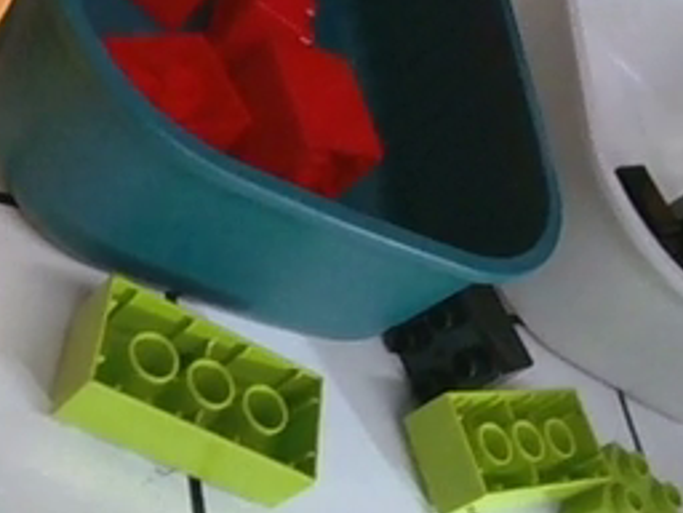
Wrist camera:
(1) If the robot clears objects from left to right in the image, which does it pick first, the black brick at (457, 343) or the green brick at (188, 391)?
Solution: the green brick
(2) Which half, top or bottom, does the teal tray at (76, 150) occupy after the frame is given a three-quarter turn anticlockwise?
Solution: top
